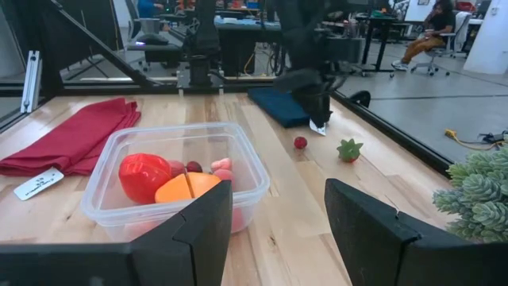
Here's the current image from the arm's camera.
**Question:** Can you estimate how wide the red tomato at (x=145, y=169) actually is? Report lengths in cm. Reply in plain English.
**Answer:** 5.2 cm

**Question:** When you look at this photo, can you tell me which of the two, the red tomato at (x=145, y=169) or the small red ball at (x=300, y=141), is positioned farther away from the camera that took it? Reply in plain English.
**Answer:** That's the small red ball.

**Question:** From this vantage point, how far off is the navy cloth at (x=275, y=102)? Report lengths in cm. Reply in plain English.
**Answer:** I'd say 62.2 cm.

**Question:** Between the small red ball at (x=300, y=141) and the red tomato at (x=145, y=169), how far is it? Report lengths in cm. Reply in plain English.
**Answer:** Just about 26.4 cm.

